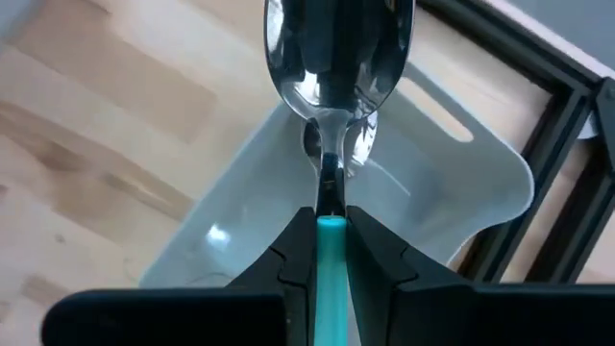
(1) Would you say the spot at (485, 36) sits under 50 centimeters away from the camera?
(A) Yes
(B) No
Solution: (A) Yes
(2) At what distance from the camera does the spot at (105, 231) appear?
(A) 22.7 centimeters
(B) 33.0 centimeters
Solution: (A) 22.7 centimeters
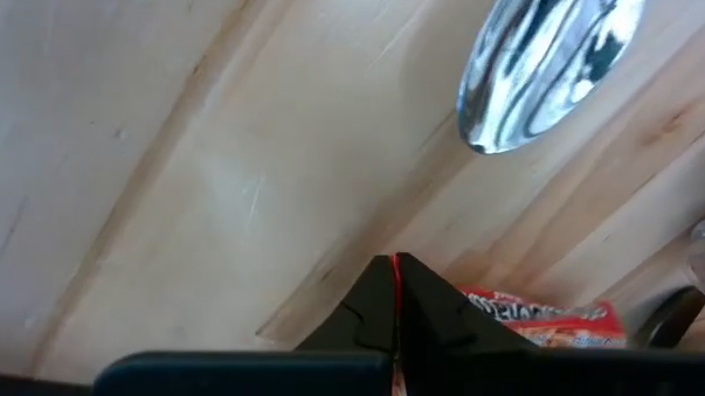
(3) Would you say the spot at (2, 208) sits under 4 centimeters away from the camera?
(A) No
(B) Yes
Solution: (A) No
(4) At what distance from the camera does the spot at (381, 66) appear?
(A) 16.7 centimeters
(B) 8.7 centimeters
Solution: (B) 8.7 centimeters
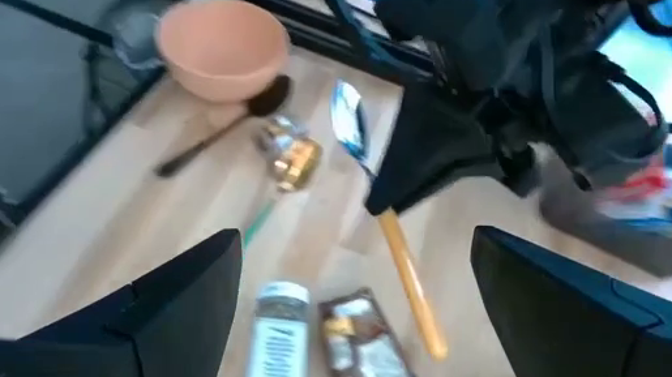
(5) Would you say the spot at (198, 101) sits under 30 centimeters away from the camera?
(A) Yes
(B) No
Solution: (B) No
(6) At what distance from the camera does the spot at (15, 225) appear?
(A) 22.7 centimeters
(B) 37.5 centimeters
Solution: (B) 37.5 centimeters
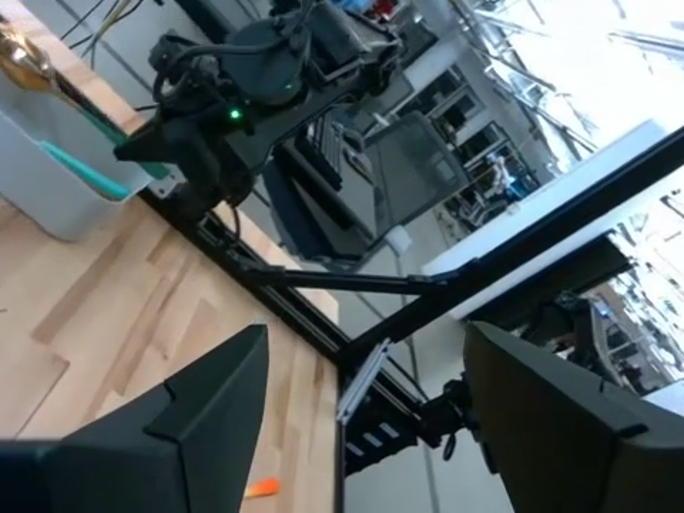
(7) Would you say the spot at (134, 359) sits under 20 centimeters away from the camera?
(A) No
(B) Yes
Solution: (A) No
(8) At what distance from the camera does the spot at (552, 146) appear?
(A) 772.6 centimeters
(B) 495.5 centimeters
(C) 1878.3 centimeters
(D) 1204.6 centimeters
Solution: (B) 495.5 centimeters
